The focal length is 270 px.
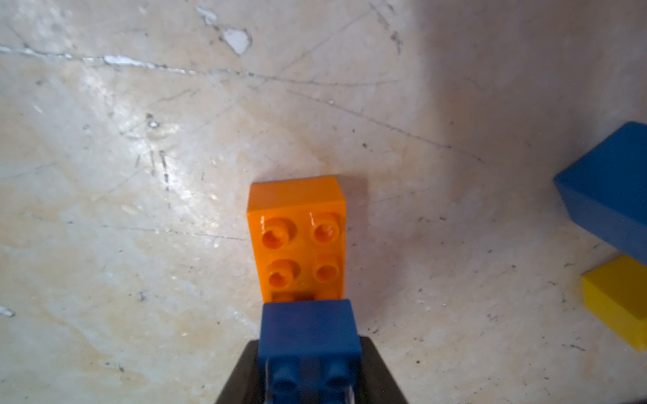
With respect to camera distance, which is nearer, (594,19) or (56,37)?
(56,37)

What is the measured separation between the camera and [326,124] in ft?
0.31

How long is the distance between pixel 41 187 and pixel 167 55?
6.3 centimetres

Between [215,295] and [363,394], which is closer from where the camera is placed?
[363,394]

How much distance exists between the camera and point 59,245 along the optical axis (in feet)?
0.31

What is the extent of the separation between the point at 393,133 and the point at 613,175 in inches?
3.30

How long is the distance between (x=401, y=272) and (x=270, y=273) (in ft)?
0.24

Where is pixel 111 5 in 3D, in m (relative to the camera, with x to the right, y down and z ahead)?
(-0.057, -0.049, 0.068)

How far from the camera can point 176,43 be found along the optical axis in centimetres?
7.5

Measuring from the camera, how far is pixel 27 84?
0.07 m

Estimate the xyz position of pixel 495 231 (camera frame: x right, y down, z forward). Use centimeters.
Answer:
(8.1, 1.3, 13.1)

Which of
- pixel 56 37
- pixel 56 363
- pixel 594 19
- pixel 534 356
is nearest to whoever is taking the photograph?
pixel 56 37

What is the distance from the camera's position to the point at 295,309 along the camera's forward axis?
0.287ft

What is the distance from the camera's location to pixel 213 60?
0.08m

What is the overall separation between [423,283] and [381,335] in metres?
0.04

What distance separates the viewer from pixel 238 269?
0.11 metres

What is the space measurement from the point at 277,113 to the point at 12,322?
144 mm

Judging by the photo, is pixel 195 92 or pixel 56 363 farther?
pixel 56 363

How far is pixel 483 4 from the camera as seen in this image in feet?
0.28

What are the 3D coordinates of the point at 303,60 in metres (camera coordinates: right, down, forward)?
(-0.007, -0.041, 0.083)

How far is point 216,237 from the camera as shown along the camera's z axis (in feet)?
0.35

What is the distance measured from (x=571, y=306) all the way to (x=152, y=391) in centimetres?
25.5

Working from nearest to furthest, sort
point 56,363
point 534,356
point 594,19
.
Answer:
point 594,19, point 56,363, point 534,356
